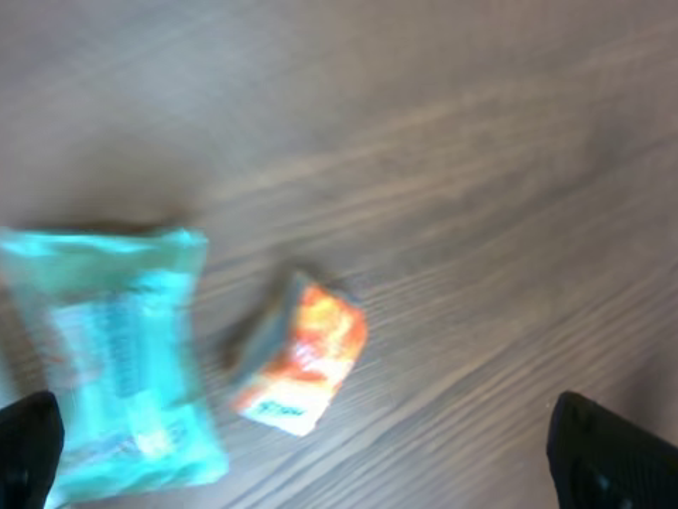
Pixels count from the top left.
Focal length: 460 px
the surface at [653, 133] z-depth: 12.9 in
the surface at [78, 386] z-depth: 7.6 in
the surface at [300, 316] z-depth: 8.9 in
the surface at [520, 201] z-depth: 11.8 in
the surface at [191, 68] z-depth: 8.6 in
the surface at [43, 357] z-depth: 8.5 in
